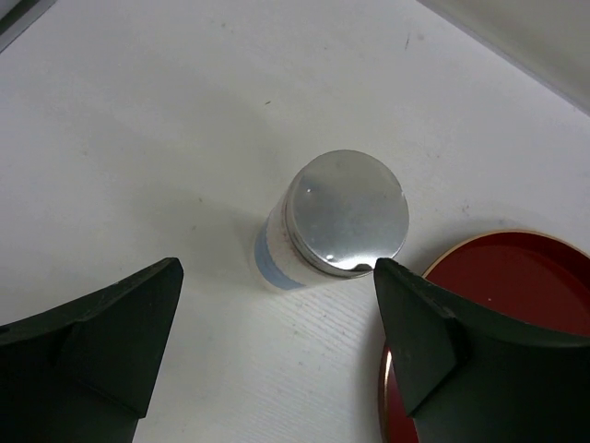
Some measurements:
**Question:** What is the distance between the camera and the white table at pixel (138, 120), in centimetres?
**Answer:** Approximately 30.2 centimetres.

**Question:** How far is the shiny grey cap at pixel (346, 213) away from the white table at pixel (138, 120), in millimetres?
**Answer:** Approximately 224 millimetres.

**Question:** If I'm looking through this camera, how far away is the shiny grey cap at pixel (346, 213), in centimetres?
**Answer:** Approximately 16.0 centimetres.

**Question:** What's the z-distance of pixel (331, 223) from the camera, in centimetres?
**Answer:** Approximately 15.8 centimetres.

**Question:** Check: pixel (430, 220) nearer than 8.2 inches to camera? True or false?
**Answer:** False.

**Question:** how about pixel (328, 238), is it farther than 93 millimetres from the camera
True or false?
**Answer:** True.

